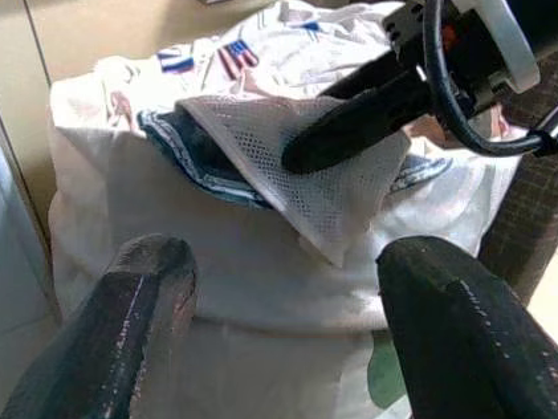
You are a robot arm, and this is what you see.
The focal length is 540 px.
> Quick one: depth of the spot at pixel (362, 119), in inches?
10.2 inches
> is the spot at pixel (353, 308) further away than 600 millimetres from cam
no
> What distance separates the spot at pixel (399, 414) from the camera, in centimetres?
47.5 centimetres
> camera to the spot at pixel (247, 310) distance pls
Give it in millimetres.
339 millimetres
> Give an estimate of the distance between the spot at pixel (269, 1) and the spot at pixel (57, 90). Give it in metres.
0.351 metres
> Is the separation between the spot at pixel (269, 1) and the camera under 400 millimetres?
no
